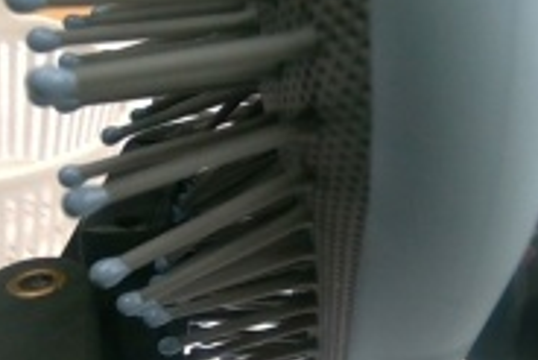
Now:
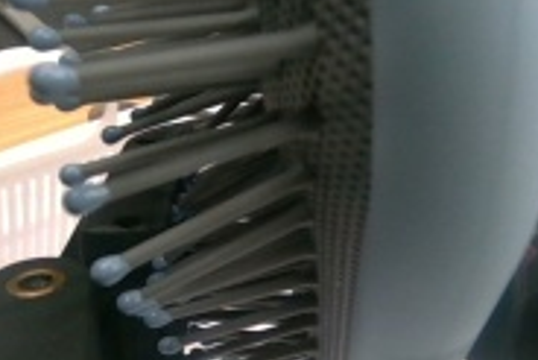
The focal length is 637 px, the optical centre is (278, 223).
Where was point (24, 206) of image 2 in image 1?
out of view
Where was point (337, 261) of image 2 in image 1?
on the gripper
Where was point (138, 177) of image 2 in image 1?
on the gripper
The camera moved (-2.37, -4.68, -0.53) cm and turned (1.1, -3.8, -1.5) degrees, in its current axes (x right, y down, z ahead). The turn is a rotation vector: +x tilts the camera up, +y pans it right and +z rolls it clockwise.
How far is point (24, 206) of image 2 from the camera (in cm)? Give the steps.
Match in image 1: out of view, so can't triangulate
Estimated depth ≈ 29.1 cm
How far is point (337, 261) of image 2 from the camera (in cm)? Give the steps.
Match in image 1: it moves with the camera, so can't triangulate
Estimated depth ≈ 7.0 cm
